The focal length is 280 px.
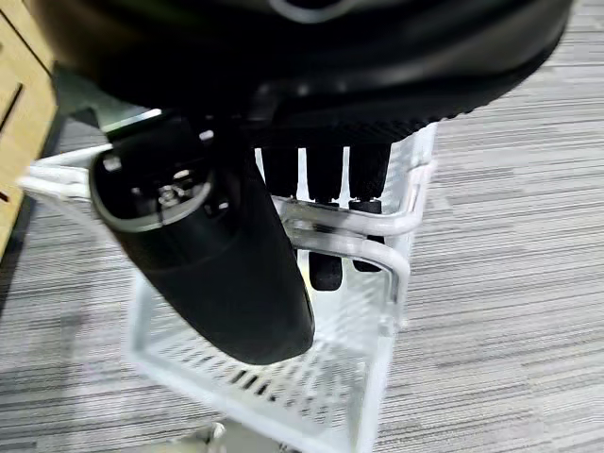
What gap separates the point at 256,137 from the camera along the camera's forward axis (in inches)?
2.46

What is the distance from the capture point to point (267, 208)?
65mm

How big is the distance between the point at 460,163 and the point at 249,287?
99.0 centimetres

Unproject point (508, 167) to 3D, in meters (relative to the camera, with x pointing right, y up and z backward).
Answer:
(0.635, 0.211, -0.873)

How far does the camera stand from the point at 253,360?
3.39 inches

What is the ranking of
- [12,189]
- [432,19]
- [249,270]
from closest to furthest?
[432,19]
[249,270]
[12,189]

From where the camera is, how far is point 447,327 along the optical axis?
64.1cm

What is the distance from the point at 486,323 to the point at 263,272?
0.74 metres

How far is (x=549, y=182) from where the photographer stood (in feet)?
2.75

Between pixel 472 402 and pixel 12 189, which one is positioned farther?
pixel 12 189

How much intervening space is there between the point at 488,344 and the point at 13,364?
105.7 centimetres

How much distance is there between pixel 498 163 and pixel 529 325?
0.50m

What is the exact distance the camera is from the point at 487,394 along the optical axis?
0.57 meters

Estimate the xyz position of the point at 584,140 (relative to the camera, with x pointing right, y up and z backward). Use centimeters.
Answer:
(93.4, 31.7, -92.4)

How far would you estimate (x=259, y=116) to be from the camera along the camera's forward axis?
5.4 cm

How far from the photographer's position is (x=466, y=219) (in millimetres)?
783

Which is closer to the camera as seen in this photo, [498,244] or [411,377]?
[411,377]

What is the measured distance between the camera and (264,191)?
0.213ft

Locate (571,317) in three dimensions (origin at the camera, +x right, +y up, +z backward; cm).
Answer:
(61.9, -18.7, -64.5)

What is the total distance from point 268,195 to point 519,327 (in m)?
0.79

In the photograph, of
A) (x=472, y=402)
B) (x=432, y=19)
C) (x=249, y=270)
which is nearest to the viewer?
(x=432, y=19)

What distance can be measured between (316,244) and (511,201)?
92.7 centimetres
